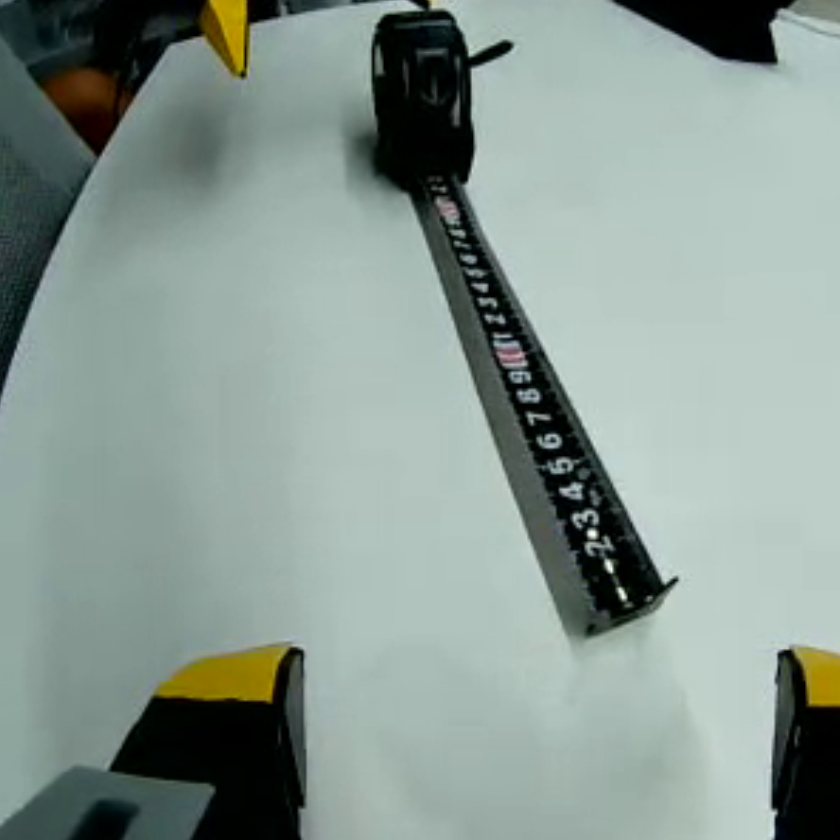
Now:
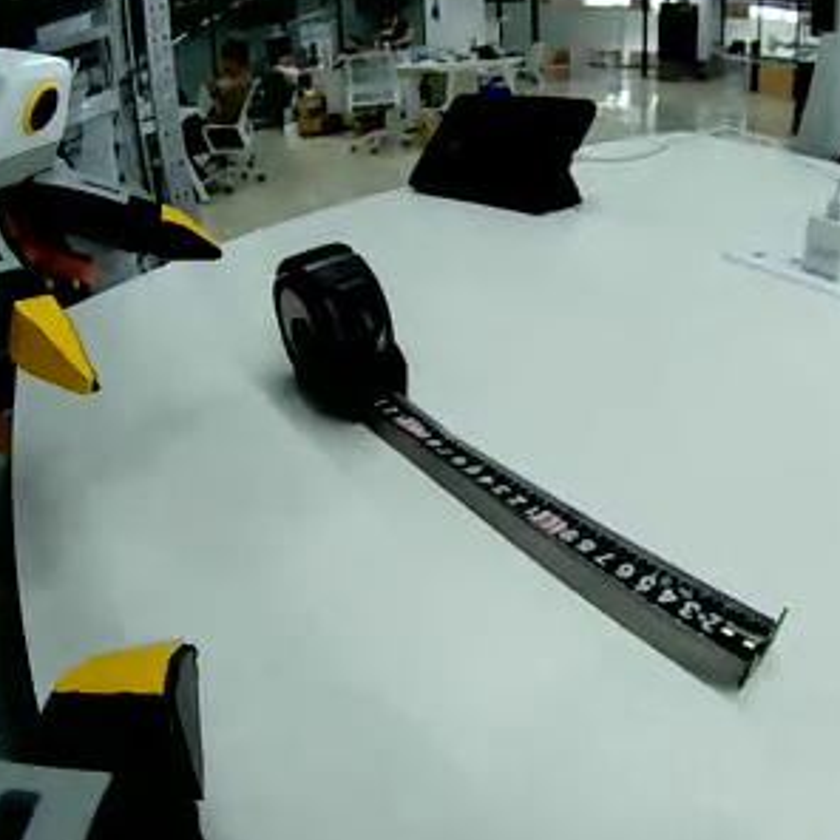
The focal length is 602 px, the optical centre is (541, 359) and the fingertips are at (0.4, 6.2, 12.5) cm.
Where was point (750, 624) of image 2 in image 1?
[636, 573]
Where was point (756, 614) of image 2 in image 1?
[648, 564]
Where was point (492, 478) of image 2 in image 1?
[488, 287]
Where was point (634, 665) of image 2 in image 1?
[510, 560]
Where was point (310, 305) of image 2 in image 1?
[388, 62]
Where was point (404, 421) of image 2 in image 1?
[443, 203]
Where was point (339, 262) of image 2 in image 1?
[428, 28]
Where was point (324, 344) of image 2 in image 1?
[399, 104]
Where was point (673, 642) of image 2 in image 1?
[550, 552]
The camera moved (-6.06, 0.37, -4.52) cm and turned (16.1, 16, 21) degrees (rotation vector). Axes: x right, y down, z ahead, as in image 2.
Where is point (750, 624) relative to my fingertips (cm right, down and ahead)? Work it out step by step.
Match in image 1: (636, 573)
Lens distortion: too large to triangulate
Estimated depth ≈ 18.8 cm
Right of the camera ≈ 7.3 cm
Down from the camera ≈ 9.3 cm
From the fingertips = (right, down, depth) - fingertips = (7.3, 9.3, 18.8) - (0.4, 6.2, 12.5) = (6.9, 3.1, 6.3) cm
Is that point where the fingertips would close? no
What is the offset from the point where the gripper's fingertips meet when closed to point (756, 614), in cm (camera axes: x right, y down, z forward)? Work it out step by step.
Match in image 1: (648, 564)
Lens distortion: too large to triangulate
Estimated depth ≈ 19.2 cm
Right of the camera ≈ 7.7 cm
Down from the camera ≈ 9.1 cm
From the fingertips = (right, down, depth) - fingertips = (7.7, 9.1, 19.2) - (0.4, 6.2, 12.5) = (7.3, 2.9, 6.7) cm
Is that point where the fingertips would close? no
